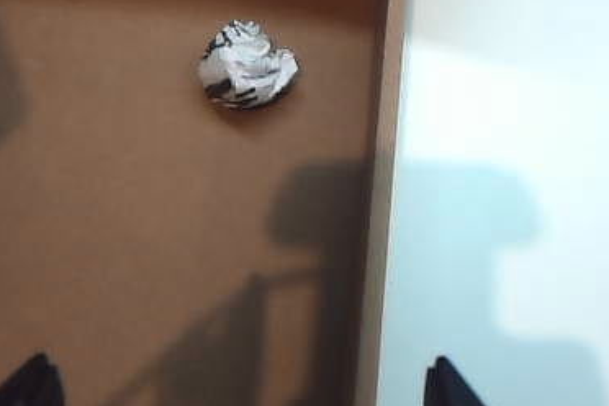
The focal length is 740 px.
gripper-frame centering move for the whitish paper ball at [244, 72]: Left by 18 millimetres, down by 40 millimetres.
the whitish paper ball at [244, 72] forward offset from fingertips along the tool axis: 150 millimetres.
